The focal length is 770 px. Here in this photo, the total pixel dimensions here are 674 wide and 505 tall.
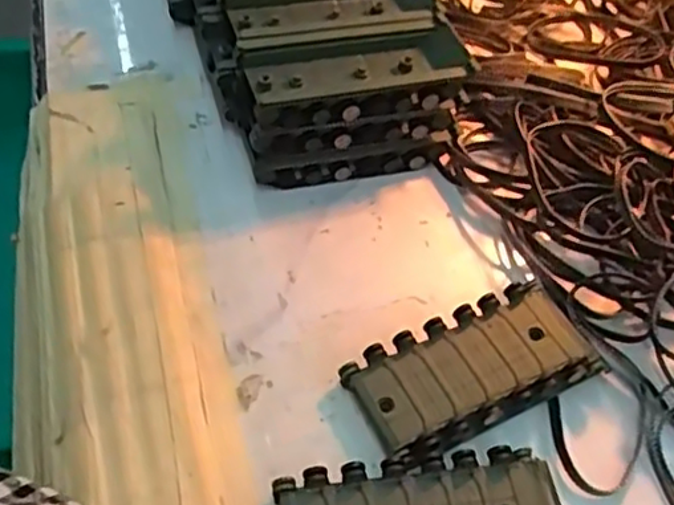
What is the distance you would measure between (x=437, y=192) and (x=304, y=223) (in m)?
0.07

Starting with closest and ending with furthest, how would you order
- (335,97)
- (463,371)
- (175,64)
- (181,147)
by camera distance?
(463,371) → (335,97) → (181,147) → (175,64)

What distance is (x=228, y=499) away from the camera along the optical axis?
0.25 m

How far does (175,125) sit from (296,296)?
0.11 metres

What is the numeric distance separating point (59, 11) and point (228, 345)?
0.24 metres

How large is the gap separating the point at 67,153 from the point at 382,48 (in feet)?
0.50

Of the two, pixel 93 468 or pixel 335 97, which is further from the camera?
pixel 335 97

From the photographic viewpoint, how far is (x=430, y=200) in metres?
0.35

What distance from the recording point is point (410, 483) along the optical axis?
255mm

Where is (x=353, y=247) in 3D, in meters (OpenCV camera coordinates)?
(0.007, -0.002, 0.333)

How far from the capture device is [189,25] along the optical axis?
16.36 inches

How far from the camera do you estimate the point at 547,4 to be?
447mm

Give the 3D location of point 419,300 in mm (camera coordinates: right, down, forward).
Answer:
(34, 20, 319)

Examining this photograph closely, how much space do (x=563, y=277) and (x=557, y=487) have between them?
0.09 meters

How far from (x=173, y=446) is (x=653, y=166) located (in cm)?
23.3

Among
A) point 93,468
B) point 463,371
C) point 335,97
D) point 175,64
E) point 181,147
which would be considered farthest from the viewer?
point 175,64

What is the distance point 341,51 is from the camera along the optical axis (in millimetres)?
345

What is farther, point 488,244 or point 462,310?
point 488,244

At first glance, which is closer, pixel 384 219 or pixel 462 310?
pixel 462 310

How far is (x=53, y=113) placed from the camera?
14.38 inches

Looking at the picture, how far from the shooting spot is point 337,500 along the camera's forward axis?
0.25 meters

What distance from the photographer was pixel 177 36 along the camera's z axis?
415mm

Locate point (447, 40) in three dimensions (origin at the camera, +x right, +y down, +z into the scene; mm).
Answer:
(51, -97, 351)
